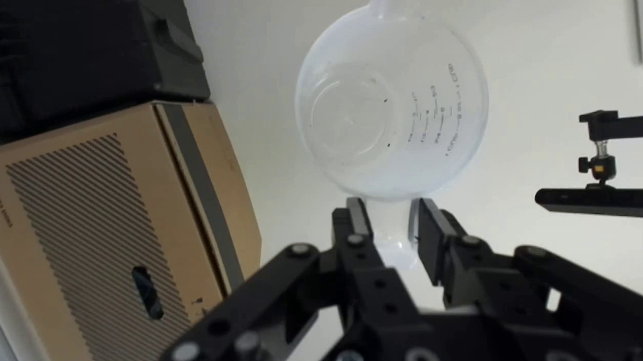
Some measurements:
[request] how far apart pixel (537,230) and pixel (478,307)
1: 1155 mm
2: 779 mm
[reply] 1
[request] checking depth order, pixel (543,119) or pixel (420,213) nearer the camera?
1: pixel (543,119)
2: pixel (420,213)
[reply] 2
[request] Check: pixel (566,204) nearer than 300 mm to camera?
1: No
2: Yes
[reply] 1
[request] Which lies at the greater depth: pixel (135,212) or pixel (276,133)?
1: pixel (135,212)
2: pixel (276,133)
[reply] 2
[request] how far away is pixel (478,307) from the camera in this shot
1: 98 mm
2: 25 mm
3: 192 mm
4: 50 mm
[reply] 1
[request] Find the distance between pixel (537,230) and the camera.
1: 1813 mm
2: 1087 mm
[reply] 2
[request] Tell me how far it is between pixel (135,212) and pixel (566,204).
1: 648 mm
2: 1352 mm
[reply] 1
